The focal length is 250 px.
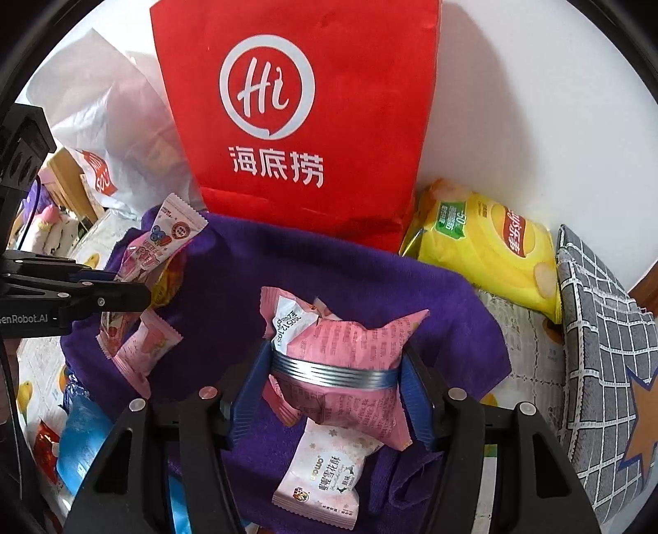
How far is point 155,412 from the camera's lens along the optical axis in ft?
0.198

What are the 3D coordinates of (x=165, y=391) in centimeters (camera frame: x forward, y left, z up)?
(15.3, 13.3, -8.8)

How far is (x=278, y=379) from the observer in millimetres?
104

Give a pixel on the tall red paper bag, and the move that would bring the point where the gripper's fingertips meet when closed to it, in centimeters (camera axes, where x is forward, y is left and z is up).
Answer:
[296,123], offset (1.8, 2.6, 14.2)

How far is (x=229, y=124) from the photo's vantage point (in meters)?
0.165

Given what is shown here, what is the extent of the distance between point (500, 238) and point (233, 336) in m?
0.248

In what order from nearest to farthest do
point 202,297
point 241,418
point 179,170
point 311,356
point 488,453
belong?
point 241,418 < point 311,356 < point 488,453 < point 202,297 < point 179,170

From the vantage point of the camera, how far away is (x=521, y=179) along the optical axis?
208 millimetres

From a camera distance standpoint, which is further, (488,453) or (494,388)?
(494,388)

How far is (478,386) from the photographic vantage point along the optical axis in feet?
0.461

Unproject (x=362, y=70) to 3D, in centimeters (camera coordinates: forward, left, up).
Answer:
(10.5, -1.5, 11.6)

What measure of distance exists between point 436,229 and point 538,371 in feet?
0.531

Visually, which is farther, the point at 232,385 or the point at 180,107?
the point at 180,107

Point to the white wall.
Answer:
(535, 103)

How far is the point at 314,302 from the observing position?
0.648ft

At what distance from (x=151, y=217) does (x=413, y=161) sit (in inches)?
10.48

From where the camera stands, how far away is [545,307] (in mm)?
182

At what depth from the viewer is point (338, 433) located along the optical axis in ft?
0.438

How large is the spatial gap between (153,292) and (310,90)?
0.609ft
